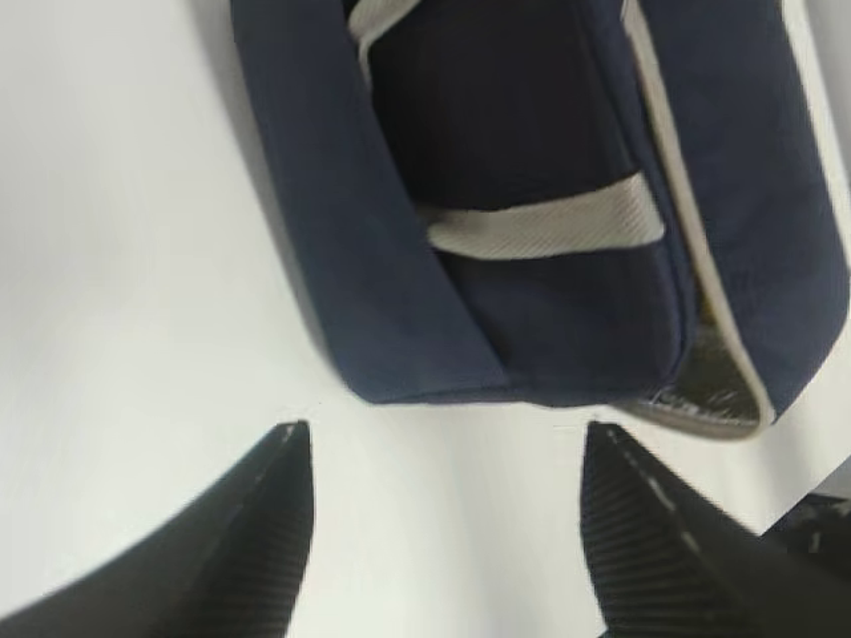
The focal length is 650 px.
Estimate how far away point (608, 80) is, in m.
0.181
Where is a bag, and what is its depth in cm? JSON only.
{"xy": [553, 202], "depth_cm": 20.0}
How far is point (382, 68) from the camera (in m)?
0.239
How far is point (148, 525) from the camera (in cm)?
27.7
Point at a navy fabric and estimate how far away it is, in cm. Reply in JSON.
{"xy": [725, 53], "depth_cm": 23.7}
